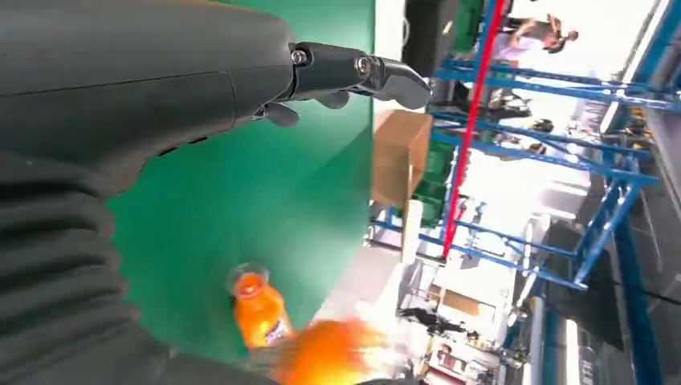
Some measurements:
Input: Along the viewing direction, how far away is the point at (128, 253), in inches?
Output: 13.8
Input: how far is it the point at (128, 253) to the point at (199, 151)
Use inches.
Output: 5.3
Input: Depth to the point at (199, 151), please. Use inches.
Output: 15.9
